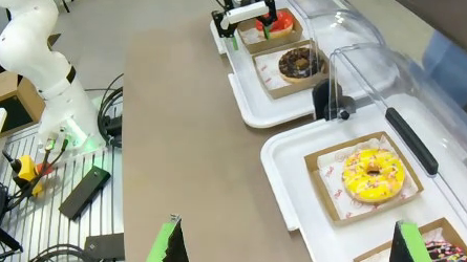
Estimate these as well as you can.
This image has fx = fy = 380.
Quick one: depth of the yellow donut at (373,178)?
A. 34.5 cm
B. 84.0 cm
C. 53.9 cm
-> C
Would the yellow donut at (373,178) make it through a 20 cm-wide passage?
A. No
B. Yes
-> B
